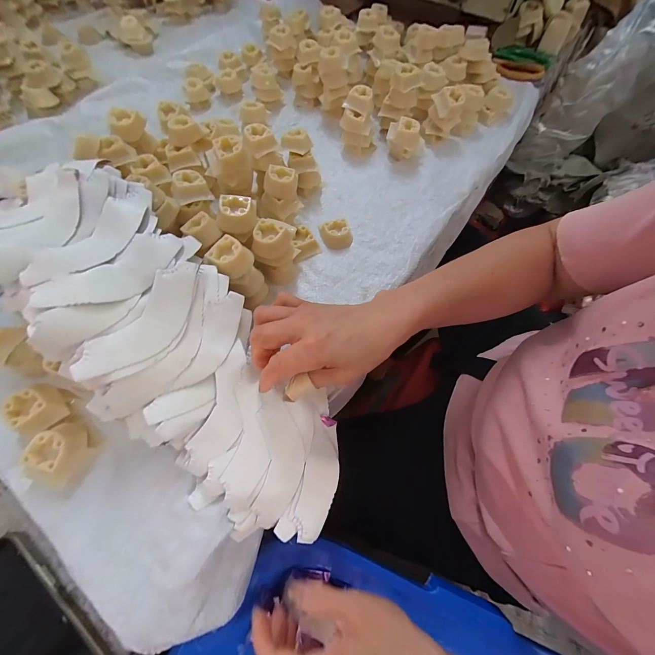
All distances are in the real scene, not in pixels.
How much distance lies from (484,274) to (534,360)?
0.107 metres

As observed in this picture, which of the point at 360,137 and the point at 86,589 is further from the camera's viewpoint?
the point at 360,137

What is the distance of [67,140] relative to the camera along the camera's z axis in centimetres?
43.3

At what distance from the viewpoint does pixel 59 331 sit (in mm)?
212

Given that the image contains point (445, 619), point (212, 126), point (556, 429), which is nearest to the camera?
point (556, 429)

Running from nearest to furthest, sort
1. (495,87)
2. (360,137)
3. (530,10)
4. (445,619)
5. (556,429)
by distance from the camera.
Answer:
(556,429) → (445,619) → (360,137) → (495,87) → (530,10)

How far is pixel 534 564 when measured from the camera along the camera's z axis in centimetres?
25.0

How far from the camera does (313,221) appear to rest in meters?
0.385

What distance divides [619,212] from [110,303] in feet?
1.338

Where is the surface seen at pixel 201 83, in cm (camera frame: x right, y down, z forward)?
(-21.2, -40.8, 48.0)

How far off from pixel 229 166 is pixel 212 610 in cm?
41.0

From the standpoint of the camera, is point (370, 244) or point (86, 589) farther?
point (370, 244)

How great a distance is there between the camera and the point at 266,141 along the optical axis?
0.339 metres

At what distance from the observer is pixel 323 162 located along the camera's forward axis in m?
0.428

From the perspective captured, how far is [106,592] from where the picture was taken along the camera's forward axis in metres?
0.216

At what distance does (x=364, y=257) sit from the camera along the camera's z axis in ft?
1.176

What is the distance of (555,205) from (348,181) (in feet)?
3.610

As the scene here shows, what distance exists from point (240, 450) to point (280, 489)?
0.050 meters

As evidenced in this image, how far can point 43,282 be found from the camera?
0.721ft

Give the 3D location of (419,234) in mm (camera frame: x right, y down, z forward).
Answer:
(119, -121, 373)

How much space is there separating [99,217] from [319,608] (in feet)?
1.172

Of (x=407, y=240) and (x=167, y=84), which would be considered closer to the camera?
(x=407, y=240)

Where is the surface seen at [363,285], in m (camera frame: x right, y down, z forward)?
(0.043, -0.050, 0.341)
